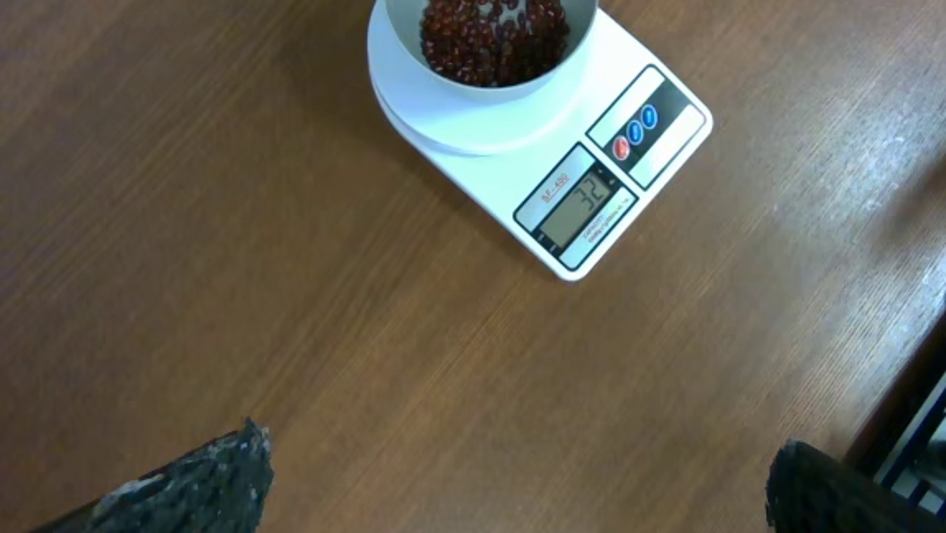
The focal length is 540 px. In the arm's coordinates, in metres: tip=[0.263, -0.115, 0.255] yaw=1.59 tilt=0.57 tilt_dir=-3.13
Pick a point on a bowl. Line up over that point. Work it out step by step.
Bowl: pixel (404, 12)
Going straight down, the gripper lands at: (524, 370)
Offset right in the image ~ -0.073 m
Offset up in the image ~ 0.212 m
Image right, in the arm's axes = (cos(yaw), sin(yaw)) = (cos(1.59), sin(1.59)) = (-0.019, 1.000)
Image up, in the arm's axes = (-sin(yaw), cos(yaw)) = (-1.000, -0.019)
Move = offset right * image right + offset up * image up = -0.073 * (-0.019, 1.000) + 0.212 * (-1.000, -0.019) = (-0.211, -0.077) m
Goal = tip + move = (0.263, -0.115) + (-0.211, -0.077) = (0.052, -0.192) m
Distance to move = sqrt((-0.211)**2 + (-0.077)**2) = 0.225 m
Lined up before the move (within 0.02 m)? 0.225 >= 0.02, so no
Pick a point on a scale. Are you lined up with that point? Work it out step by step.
Scale: pixel (562, 157)
Going straight down, the gripper lands at: (524, 370)
Offset right in the image ~ 0.025 m
Offset up in the image ~ 0.140 m
Image right, in the arm's axes = (cos(yaw), sin(yaw)) = (cos(1.59), sin(1.59)) = (-0.019, 1.000)
Image up, in the arm's axes = (-sin(yaw), cos(yaw)) = (-1.000, -0.019)
Move = offset right * image right + offset up * image up = 0.025 * (-0.019, 1.000) + 0.140 * (-1.000, -0.019) = (-0.140, 0.022) m
Goal = tip + move = (0.263, -0.115) + (-0.140, 0.022) = (0.123, -0.093) m
Distance to move = sqrt((-0.140)**2 + 0.022**2) = 0.142 m
Lined up (within 0.02 m)? 0.142 >= 0.02, so no
